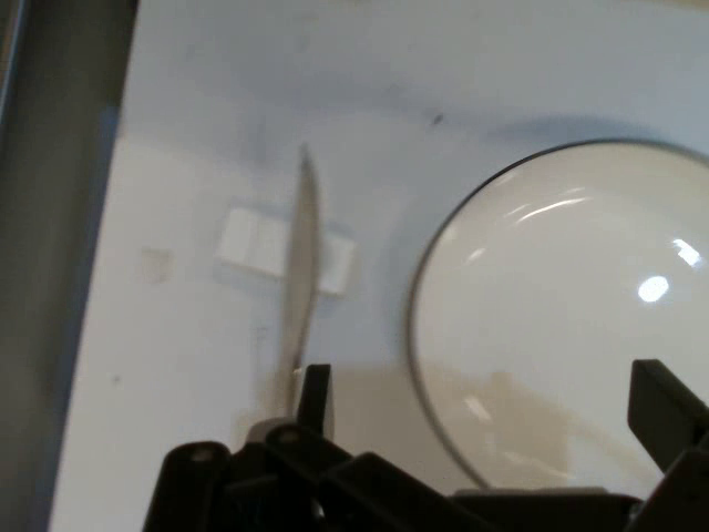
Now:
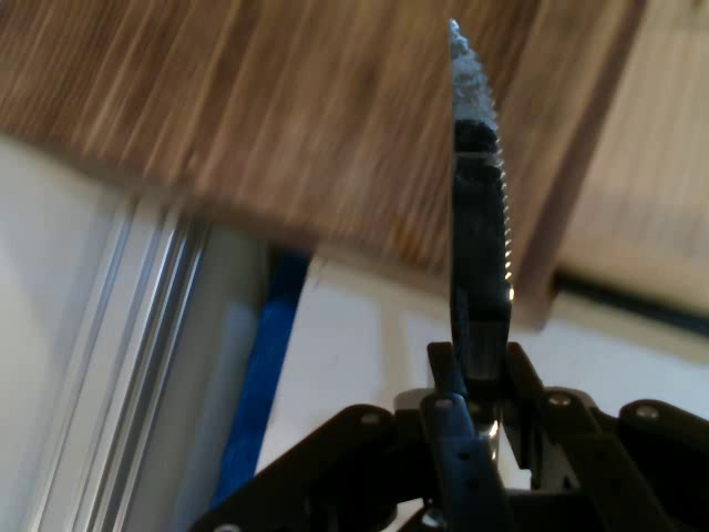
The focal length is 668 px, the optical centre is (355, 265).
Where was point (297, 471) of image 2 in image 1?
on the gripper
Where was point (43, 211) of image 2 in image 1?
out of view
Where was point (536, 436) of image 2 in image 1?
on the gripper
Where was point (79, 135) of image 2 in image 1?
out of view
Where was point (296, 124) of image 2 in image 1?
out of view
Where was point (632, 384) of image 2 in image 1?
[534, 42]
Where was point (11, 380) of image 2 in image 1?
out of view
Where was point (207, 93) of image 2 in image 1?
out of view
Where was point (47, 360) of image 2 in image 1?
out of view
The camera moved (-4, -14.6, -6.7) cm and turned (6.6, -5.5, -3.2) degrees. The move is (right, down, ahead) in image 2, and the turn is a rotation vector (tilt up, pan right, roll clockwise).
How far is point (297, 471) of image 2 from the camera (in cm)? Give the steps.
Match in image 1: it moves with the camera, so can't triangulate
Depth by eye ≈ 11.5 cm
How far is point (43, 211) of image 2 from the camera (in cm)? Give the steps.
Match in image 1: out of view, so can't triangulate
Depth by eye ≈ 58.5 cm
